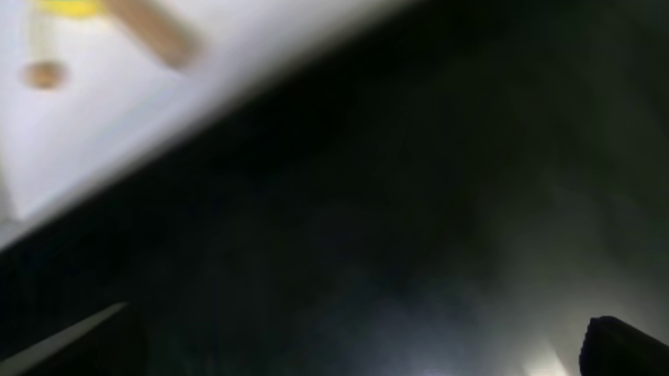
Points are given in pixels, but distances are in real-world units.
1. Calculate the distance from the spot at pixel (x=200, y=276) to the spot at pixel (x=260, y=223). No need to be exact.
Close to 5 centimeters.
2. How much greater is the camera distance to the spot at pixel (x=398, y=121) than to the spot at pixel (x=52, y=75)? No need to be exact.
My estimate is 6 centimeters.
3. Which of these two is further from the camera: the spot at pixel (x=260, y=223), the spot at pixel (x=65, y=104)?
Probably the spot at pixel (x=260, y=223).
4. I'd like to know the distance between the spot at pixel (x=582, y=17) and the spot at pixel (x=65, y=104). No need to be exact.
Straight line: 28 centimeters.
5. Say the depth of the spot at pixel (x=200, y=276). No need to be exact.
It's 30 centimeters away.
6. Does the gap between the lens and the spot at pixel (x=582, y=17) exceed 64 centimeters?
nope
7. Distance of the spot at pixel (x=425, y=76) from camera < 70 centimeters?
yep
